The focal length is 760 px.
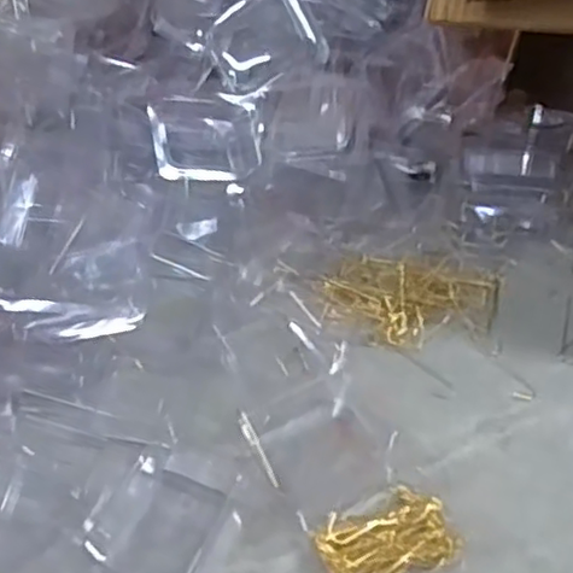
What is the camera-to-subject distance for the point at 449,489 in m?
0.45

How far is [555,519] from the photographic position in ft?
1.44

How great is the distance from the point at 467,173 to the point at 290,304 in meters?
0.20

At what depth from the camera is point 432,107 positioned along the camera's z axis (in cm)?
62.0

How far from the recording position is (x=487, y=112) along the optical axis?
0.65 metres

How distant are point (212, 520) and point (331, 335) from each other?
150mm

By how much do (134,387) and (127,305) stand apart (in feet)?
0.19

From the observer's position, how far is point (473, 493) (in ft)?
1.47

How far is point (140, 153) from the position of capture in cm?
58.2

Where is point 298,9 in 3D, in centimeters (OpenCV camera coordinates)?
(0.9, -22.5, 60.2)

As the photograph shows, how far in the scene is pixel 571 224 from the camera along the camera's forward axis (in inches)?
23.76

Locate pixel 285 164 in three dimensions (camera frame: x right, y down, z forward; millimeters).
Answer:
(-2, -104, 641)

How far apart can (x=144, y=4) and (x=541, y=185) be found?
1.239 feet

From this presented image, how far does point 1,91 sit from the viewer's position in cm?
56.2

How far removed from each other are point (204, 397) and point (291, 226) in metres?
0.16

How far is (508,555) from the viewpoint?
1.384ft

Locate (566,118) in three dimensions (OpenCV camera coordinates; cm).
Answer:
(22.3, -13.7, 62.7)
